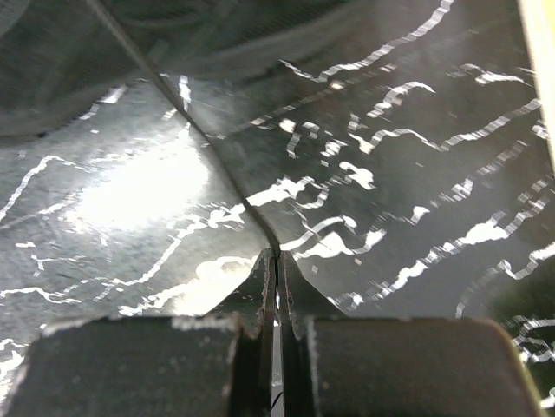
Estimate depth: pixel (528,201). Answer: 23.0 centimetres
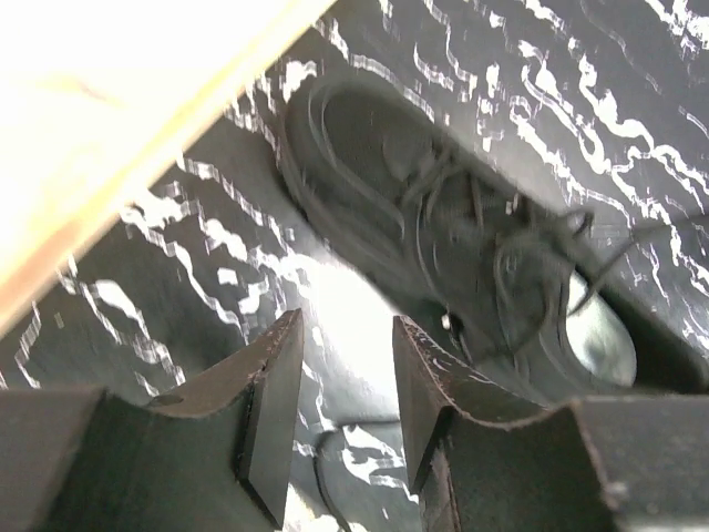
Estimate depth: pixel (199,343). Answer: 26.1 centimetres
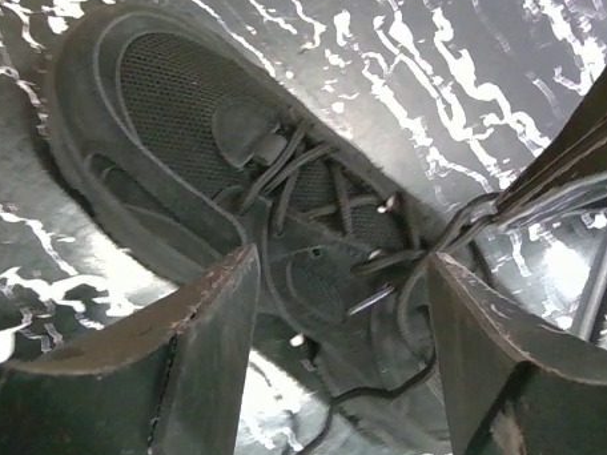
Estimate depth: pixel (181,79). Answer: 19.1 centimetres
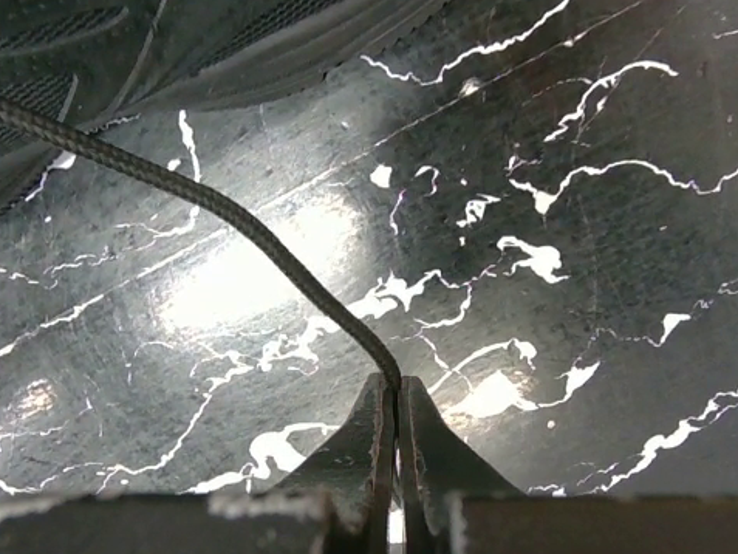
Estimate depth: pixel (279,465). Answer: 8.8 centimetres
